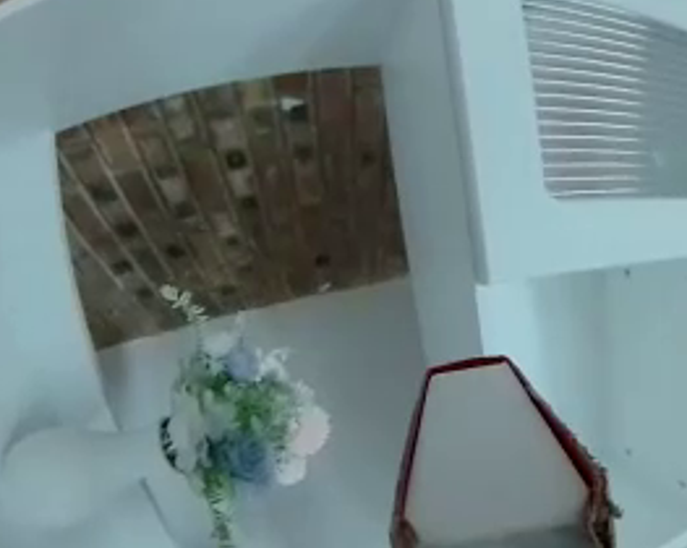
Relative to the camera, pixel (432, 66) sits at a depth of 347 millimeters.
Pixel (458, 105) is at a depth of 299 millimeters.
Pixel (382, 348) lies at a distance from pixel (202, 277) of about 484 millimeters.
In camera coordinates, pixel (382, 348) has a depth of 1056 millimeters.
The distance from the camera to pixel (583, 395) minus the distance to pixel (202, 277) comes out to -483 millimeters.
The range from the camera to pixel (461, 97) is 298 millimeters.
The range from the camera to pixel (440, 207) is 360 millimeters.
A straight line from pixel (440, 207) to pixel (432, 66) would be 125 millimeters long.
